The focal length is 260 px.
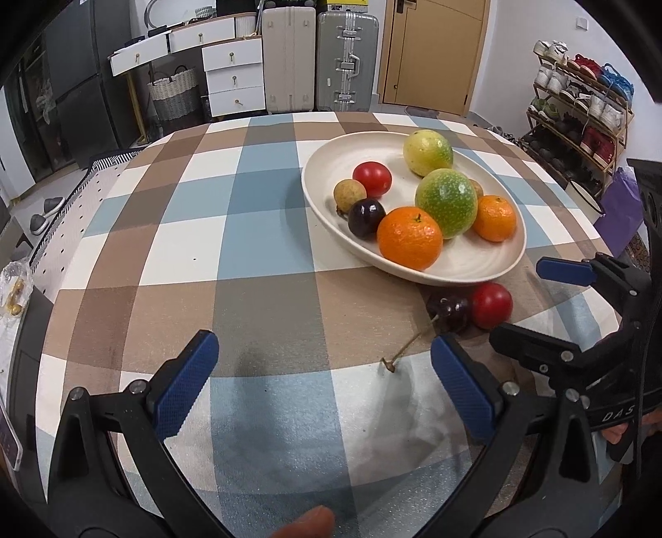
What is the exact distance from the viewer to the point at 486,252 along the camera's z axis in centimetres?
17.8

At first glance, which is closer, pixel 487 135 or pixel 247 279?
pixel 247 279

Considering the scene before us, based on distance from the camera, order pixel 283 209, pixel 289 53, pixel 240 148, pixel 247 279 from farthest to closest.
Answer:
pixel 289 53, pixel 240 148, pixel 283 209, pixel 247 279

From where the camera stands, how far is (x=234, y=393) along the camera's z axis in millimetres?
116

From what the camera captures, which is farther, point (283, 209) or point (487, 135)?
point (487, 135)

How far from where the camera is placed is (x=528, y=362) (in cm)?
8.7

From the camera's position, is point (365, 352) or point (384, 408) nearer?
point (384, 408)

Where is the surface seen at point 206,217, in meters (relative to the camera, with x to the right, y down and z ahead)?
(-0.101, -0.036, 0.201)

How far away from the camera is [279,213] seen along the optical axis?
205mm

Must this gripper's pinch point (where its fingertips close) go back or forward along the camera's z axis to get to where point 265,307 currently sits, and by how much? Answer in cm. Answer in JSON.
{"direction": "forward", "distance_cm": 2.1}

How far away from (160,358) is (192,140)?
309 millimetres

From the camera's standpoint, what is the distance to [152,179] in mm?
245

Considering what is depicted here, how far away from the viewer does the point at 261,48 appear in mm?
1120

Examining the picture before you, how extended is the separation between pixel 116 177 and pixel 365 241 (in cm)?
174.8

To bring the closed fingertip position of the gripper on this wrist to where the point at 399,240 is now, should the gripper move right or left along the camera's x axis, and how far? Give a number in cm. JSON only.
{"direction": "right", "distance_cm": 4.5}

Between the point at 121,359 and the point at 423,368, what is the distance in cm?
19.0

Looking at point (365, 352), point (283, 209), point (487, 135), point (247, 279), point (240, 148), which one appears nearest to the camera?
point (365, 352)

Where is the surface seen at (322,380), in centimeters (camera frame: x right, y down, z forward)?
(0.0, 6.3, 12.4)

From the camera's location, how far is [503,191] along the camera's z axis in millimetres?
202

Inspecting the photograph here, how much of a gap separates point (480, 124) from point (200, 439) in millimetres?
3001

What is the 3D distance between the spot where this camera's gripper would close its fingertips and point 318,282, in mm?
39

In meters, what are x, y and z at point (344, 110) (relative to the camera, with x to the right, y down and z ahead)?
(0.142, -1.010, 1.506)

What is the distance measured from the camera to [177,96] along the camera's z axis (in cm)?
122.7

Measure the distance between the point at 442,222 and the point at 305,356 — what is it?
0.124 m

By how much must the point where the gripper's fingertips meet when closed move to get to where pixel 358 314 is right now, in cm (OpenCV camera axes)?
(2.1, -0.2, 1.9)

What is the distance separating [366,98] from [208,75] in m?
1.065

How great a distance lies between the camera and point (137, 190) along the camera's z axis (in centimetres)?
23.2
